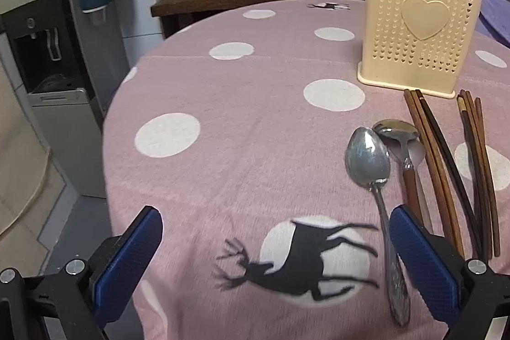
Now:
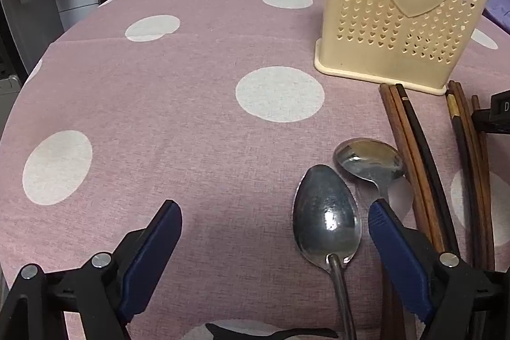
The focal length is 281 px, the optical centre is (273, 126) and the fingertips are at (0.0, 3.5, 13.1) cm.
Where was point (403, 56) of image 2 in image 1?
[419, 69]
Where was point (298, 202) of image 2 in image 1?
[349, 150]
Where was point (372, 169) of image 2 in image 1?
[396, 132]
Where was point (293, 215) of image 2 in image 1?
[346, 159]
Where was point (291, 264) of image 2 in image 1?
[346, 185]
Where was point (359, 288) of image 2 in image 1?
[392, 200]
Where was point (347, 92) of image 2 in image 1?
[381, 95]
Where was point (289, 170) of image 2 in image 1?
[343, 136]
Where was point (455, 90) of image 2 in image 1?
[464, 95]
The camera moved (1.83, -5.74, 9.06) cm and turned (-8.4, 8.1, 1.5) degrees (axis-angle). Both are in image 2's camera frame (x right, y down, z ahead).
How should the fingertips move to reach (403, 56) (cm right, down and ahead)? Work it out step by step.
Match in image 1: (419, 69)
Lens distortion: too large to triangulate
Depth ≈ 21.7 cm
Right of the camera ≈ 11.0 cm
Down from the camera ≈ -6.0 cm
From the fingertips = (right, down, depth) - fingertips = (11.0, -6.0, 21.7) - (0.0, 3.5, 13.1) = (11.0, -9.5, 8.6) cm
Would closing now pinch that exact spot? no
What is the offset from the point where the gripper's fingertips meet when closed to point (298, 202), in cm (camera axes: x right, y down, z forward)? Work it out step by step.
Match in image 1: (349, 150)
Lens distortion: small
Without the rotation = (349, 150) rotated by (8.4, -8.1, -1.5) degrees = (308, 107)
Parallax in y = 107 - 202 = -95 px
Pixels from centre = 107 - 126 = -19 px
Depth = (focal length · move down - pixels from centre · move ahead) / parallax = (281 · (-5.74) - (-19) · 9.06) / (-95) = (-1612.94 - (-172.14)) / (-95) = -1440.8 / (-95) = 15.2 cm
Right of the camera ≈ 1.4 cm
Down from the camera ≈ 4.3 cm
From the fingertips = (right, down, depth) - fingertips = (1.4, 4.3, 15.2) - (0.0, 3.5, 13.1) = (1.4, 0.8, 2.1) cm
Would closing now pinch that exact spot? no
